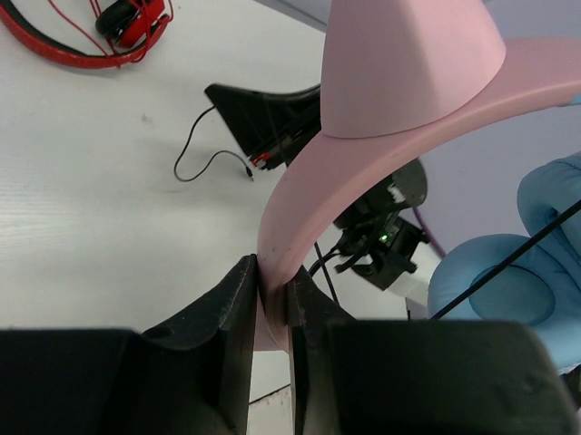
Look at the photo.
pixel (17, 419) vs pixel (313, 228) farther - Pixel (313, 228).
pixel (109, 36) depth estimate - 43.5 centimeters.
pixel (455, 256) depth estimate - 20.5 centimeters.
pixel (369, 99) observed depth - 9.2 centimeters.
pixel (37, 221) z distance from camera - 39.7 centimeters.
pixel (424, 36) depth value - 8.7 centimeters.
